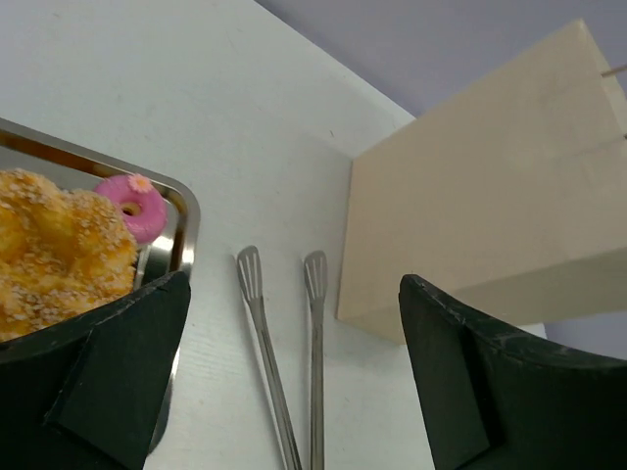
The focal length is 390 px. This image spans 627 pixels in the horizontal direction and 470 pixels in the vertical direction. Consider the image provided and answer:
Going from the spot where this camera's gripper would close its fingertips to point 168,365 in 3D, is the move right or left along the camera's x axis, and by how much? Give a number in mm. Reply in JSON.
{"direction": "left", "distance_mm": 42}

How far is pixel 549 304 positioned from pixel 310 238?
0.265 metres

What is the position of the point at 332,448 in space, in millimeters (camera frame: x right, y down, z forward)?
(28, 225, 408)

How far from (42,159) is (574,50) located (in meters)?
0.495

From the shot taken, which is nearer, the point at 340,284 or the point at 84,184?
the point at 84,184

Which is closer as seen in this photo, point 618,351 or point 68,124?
point 68,124

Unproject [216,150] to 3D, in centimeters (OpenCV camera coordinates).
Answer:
(-10.5, -10.3, 44.7)

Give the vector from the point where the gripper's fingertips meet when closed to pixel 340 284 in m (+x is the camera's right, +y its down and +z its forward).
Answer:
(0.049, 0.042, 0.343)

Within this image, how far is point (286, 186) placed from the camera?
1.622ft

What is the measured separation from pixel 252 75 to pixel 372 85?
293 mm

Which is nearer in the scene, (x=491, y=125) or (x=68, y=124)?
(x=68, y=124)

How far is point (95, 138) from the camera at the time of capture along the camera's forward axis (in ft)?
1.201

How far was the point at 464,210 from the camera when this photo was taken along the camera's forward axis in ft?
1.234

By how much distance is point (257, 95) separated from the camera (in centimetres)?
51.7

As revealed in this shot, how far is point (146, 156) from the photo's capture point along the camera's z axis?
0.392 meters

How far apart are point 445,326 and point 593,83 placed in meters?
0.345

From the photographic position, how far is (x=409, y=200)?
0.451 meters

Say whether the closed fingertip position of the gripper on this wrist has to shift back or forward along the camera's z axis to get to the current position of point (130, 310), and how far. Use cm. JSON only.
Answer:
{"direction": "back", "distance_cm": 4.4}

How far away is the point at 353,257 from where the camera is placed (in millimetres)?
496

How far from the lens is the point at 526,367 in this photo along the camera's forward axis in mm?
63

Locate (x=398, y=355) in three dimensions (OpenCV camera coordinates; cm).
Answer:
(12.3, 15.6, 51.2)

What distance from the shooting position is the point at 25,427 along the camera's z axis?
0.067 meters

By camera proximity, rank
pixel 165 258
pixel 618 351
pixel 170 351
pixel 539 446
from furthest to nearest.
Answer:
pixel 618 351
pixel 165 258
pixel 170 351
pixel 539 446

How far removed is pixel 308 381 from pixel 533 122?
0.342 meters

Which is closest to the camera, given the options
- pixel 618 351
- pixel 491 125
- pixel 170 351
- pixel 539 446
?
pixel 539 446

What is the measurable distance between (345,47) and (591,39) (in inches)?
15.14

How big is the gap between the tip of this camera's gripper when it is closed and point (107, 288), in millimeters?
163
